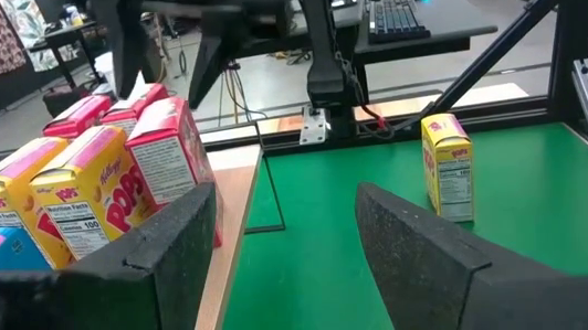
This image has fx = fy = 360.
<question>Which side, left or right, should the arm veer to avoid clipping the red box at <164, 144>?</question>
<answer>Right.</answer>
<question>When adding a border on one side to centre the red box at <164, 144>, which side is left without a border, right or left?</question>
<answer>Right.</answer>
